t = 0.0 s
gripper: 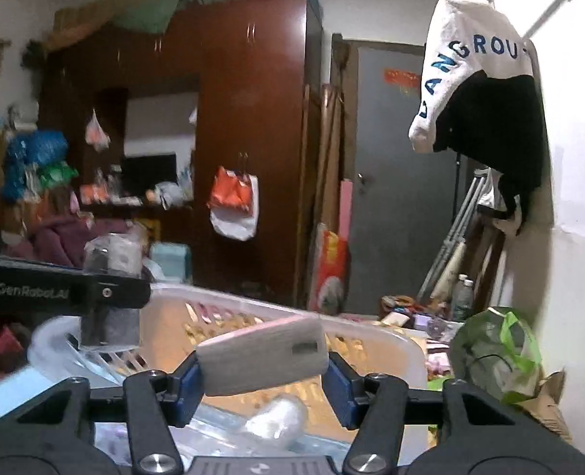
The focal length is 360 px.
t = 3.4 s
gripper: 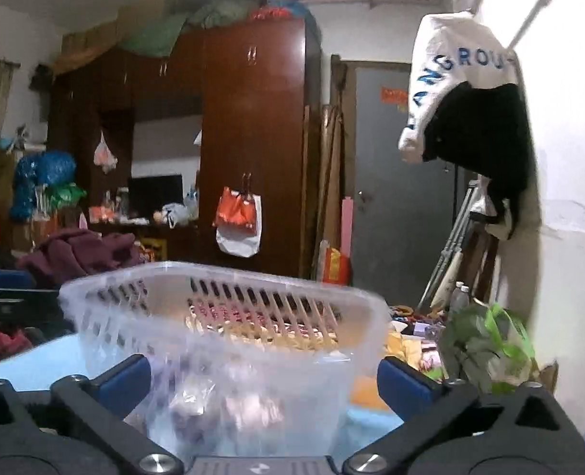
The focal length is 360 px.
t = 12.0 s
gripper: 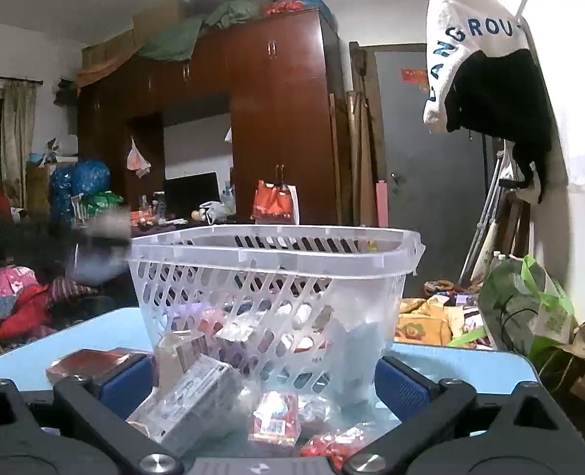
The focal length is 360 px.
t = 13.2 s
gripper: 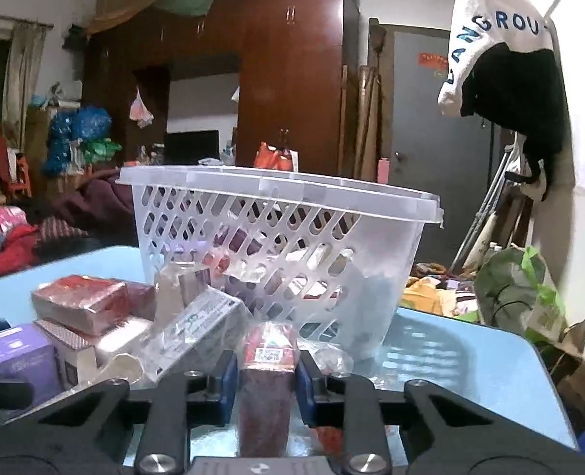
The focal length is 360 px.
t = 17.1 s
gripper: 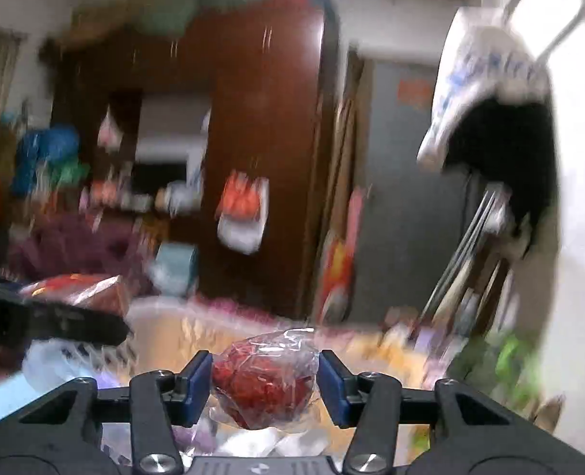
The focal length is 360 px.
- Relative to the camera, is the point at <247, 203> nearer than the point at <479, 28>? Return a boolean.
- false
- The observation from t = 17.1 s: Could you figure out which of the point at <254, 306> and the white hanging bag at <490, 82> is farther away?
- the point at <254, 306>
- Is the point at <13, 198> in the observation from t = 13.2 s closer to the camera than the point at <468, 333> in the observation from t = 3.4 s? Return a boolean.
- false
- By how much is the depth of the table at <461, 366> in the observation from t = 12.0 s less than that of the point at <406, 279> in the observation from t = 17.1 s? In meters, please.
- 2.20 m
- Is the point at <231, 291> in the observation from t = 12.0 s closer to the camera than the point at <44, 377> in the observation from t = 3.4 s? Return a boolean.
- true
